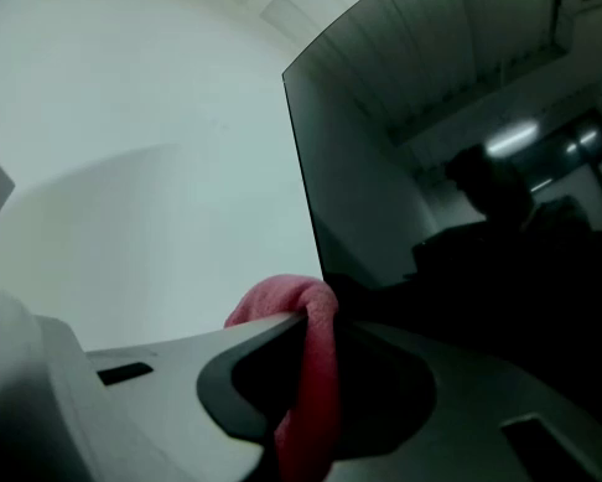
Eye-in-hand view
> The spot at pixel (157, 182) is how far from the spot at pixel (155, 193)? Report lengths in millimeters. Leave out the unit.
16
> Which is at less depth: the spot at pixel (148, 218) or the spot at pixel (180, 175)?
spot at pixel (148, 218)
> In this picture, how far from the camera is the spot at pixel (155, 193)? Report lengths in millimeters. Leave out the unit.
192
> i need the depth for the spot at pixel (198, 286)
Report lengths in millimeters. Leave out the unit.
203
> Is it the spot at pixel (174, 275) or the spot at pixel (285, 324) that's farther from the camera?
spot at pixel (174, 275)
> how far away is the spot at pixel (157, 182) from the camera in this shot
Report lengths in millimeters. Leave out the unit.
196
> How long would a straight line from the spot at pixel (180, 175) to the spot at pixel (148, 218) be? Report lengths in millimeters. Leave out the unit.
72
